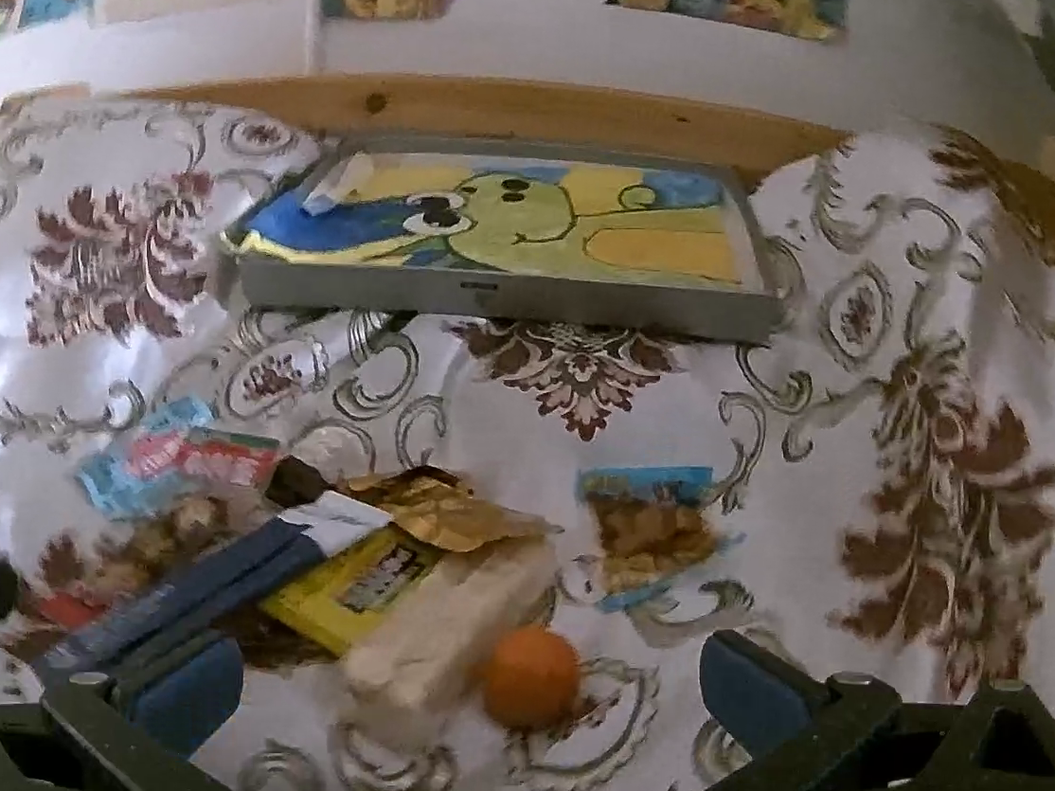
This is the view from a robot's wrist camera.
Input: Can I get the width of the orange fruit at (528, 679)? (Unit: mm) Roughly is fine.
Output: About 36 mm.
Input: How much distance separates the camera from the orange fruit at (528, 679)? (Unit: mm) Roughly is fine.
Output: About 244 mm.
